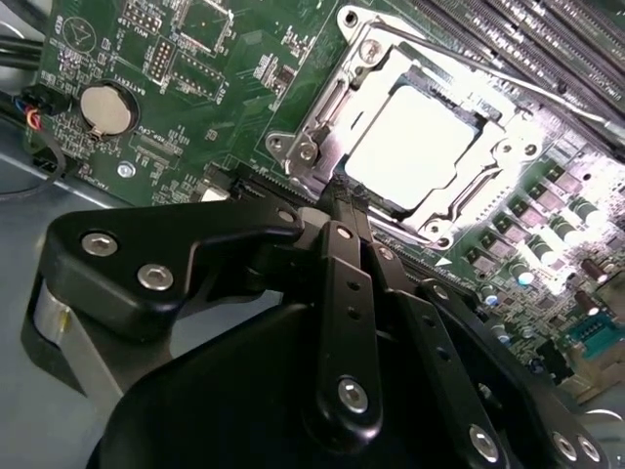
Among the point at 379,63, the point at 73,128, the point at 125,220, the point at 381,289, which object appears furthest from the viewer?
the point at 73,128

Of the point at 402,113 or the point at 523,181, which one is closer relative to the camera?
the point at 402,113

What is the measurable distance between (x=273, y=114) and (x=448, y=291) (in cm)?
9.7

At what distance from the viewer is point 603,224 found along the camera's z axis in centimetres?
18.4

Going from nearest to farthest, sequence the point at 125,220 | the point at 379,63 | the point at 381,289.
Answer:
the point at 125,220 → the point at 381,289 → the point at 379,63

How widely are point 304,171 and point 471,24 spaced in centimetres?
8.3

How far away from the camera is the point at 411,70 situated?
0.145m

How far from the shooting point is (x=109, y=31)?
146mm

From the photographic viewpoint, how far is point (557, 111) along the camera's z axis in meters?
0.156

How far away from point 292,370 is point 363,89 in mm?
113

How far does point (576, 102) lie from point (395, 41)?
0.258ft

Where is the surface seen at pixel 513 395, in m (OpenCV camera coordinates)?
(0.047, 0.038, 0.089)

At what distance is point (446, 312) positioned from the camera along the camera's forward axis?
109 millimetres

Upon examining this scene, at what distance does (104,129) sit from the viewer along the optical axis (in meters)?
0.159

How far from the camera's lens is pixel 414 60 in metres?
0.144

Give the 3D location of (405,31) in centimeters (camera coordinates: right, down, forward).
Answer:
(3.5, -7.4, 14.1)

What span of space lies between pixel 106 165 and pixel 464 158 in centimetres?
15.7

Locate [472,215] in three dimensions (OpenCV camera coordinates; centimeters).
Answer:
(7.6, -0.8, 18.1)

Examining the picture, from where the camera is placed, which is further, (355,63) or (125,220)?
(355,63)

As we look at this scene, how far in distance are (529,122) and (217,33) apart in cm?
13.0

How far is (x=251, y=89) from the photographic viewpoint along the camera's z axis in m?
0.155

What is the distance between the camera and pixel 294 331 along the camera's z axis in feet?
0.263

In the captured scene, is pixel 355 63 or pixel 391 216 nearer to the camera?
pixel 355 63
